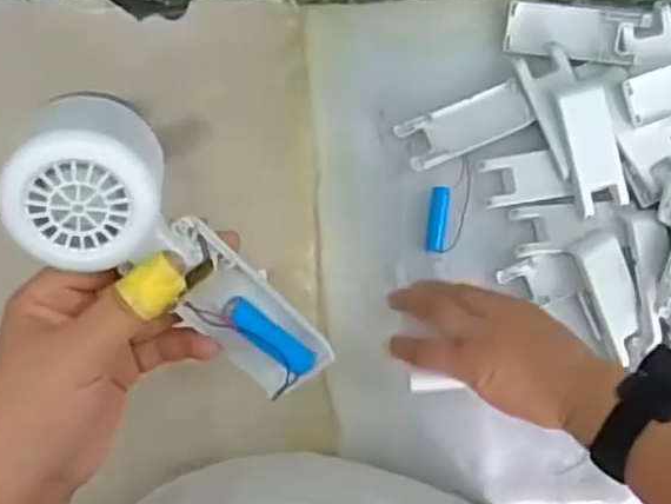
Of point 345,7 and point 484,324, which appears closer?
point 484,324

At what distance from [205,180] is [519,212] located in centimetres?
24.2

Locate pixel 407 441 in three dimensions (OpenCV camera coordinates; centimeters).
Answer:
(5.4, 14.1, 59.1)

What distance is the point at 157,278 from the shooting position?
31.8 centimetres

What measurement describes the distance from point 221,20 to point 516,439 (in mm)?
386

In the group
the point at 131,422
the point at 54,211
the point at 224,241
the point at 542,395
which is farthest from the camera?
the point at 131,422

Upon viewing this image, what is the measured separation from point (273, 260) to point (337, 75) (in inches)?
5.87

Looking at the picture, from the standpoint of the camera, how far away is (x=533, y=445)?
58.6cm

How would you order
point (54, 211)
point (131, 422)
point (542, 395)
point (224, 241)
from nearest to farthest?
point (54, 211), point (224, 241), point (542, 395), point (131, 422)

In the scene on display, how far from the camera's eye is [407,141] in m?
0.601

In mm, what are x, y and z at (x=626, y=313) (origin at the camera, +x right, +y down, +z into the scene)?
(218, 46, 587)

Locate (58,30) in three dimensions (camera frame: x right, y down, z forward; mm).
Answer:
(-207, -166, 588)

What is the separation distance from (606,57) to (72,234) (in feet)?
1.463

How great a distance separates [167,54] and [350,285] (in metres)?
0.223

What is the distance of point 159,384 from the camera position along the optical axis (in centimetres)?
55.6

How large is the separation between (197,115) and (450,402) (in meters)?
0.288

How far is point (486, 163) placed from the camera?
603 mm

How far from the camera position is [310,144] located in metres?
0.600

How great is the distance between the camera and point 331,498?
43.9cm

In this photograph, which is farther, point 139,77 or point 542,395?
point 139,77

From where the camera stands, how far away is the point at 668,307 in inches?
22.61

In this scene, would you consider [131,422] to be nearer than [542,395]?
No

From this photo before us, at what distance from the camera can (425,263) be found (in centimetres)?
58.9
